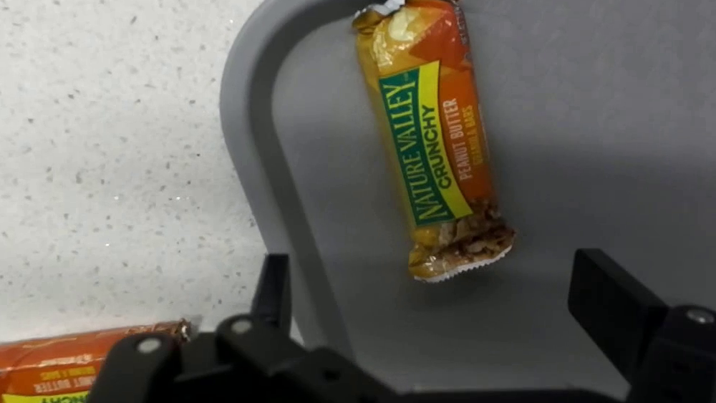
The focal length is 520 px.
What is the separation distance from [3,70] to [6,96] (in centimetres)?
1.1

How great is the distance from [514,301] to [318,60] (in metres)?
0.158

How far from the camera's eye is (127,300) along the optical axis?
258 mm

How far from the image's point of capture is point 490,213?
0.755 ft

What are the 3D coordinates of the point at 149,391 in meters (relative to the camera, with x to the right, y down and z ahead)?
(-0.037, 0.034, 0.091)

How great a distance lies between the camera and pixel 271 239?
0.771 ft

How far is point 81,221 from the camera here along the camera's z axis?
24.1 centimetres

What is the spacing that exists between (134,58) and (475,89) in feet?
0.467

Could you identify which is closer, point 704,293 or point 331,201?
point 331,201

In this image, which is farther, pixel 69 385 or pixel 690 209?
pixel 690 209

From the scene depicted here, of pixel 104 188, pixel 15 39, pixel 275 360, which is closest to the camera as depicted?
pixel 275 360

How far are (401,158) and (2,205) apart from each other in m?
0.184

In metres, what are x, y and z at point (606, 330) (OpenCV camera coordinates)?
(0.066, 0.034, 0.142)

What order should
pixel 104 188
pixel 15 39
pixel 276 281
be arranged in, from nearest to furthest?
pixel 276 281, pixel 15 39, pixel 104 188

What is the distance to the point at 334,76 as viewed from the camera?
22.8cm

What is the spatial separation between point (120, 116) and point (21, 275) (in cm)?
9.8

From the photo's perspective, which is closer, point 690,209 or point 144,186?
point 144,186

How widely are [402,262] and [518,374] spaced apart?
0.098 metres

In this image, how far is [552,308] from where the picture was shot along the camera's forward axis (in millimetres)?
280

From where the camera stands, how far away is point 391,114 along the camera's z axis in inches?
8.36

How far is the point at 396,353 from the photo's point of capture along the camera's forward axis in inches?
11.07

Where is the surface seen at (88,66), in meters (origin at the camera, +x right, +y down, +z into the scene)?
(-0.114, -0.057, 0.218)

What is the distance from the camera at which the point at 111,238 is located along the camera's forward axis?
24.5 centimetres
